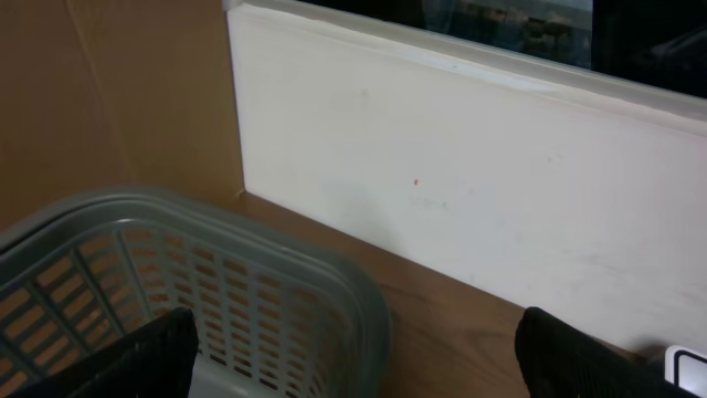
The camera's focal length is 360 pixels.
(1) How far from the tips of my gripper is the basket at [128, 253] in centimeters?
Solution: 33.0
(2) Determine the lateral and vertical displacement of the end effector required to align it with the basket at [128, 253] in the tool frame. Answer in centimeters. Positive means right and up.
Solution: [-21.8, -12.5]
